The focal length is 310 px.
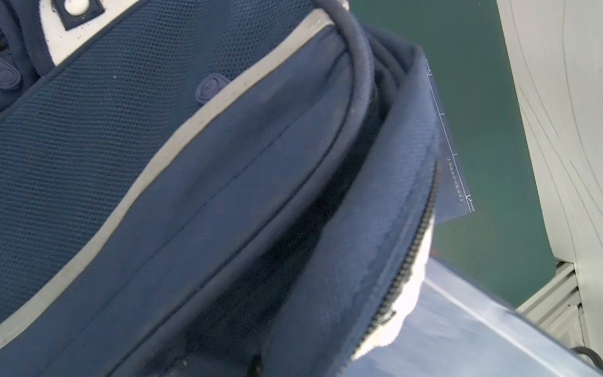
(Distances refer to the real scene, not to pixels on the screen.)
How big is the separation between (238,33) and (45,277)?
12.5 cm

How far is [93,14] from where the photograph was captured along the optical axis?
0.503 feet

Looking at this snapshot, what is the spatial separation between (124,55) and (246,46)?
0.066 meters

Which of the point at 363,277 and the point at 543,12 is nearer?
the point at 363,277

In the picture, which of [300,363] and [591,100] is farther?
[591,100]

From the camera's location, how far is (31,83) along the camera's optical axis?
0.463ft

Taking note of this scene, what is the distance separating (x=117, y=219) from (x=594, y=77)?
634mm

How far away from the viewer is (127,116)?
0.128 m

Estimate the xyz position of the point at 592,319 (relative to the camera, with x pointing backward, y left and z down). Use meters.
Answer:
(-0.584, -0.505, 0.216)

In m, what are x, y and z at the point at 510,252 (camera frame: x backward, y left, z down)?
(-0.508, -0.320, 0.094)

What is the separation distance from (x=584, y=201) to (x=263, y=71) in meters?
0.641

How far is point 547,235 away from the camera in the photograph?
566mm

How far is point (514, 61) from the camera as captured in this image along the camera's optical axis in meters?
0.553

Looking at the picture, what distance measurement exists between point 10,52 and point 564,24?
2.135 ft

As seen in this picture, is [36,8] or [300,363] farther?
[36,8]

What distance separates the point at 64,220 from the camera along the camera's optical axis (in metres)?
0.124

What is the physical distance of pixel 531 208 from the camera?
0.546 meters

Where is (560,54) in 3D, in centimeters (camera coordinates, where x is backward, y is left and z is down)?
(-51.0, -38.2, -18.5)

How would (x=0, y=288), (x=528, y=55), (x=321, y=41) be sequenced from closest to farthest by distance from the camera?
(x=321, y=41) → (x=0, y=288) → (x=528, y=55)

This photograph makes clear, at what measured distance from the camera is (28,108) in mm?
130

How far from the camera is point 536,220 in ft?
1.805

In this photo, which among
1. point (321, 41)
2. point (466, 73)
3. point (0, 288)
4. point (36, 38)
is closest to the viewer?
point (321, 41)

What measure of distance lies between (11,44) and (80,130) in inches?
2.34
